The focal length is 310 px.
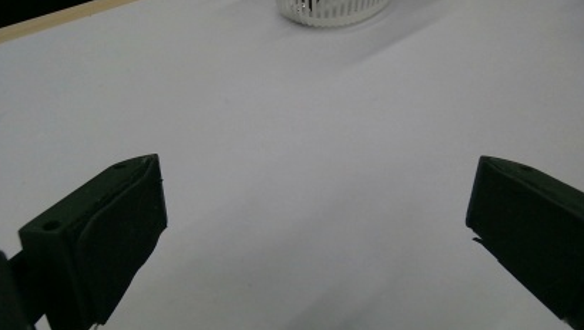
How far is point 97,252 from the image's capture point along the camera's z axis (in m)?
0.064

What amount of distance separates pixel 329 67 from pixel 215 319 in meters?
0.203

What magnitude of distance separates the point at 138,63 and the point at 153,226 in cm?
24.2

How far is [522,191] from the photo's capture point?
0.073 meters

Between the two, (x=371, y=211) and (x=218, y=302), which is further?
(x=371, y=211)

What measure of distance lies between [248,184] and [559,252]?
148 millimetres

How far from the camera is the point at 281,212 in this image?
174 mm

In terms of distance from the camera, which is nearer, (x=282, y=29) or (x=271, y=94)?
(x=271, y=94)

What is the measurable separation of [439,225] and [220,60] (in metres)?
0.219

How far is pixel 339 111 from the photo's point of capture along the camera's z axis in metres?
0.223

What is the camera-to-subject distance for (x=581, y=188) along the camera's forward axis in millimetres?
172

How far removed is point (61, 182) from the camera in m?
0.196

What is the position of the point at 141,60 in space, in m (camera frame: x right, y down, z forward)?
(-0.136, -0.095, 0.280)

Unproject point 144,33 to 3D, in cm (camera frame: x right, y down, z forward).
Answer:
(-14.8, -13.3, 31.1)

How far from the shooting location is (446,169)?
186mm

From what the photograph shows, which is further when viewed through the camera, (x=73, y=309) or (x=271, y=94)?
(x=271, y=94)

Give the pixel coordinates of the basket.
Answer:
(331, 7)

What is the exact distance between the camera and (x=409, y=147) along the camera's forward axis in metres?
0.198
